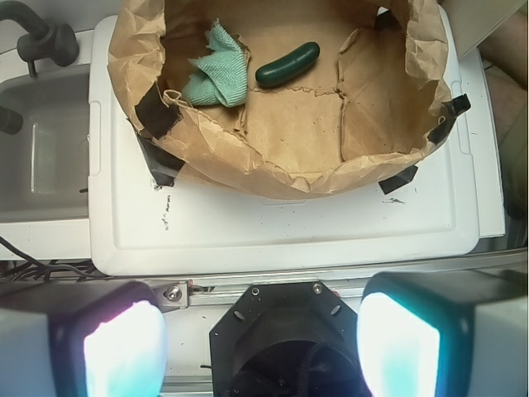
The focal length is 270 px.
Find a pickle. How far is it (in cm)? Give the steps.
Position in the image: (288, 64)
Opposite edges: (258, 83), (319, 50)
Span in the image = √((319 - 258)² + (83 - 50)²) = 69 px
Physical span ≈ 7.1 cm
Depth = focal length × physical span / span in the image = 270 × 7.1 / 69 = 27.8 cm
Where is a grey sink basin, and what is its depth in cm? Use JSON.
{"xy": [40, 157], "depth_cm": 30.1}
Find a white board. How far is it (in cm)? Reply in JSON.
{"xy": [289, 223], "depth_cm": 28.1}
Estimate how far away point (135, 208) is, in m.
0.29
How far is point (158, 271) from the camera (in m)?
0.28
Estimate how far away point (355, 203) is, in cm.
28.0
